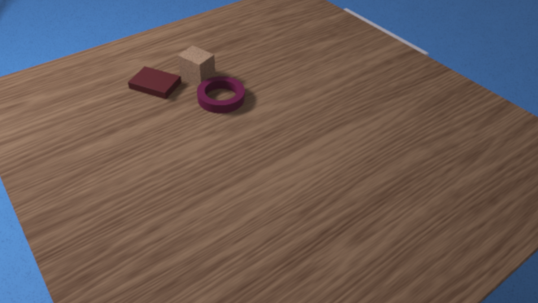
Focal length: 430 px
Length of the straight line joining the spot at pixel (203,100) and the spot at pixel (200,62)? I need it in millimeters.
97
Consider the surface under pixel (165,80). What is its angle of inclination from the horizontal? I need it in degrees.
0
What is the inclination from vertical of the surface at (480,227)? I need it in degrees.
90
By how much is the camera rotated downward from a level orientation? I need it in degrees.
45
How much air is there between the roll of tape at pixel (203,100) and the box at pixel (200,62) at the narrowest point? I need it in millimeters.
6
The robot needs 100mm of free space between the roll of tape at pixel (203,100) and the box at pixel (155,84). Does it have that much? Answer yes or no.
no
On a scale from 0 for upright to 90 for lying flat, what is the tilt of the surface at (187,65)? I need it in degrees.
0
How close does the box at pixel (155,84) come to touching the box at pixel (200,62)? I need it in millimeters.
11
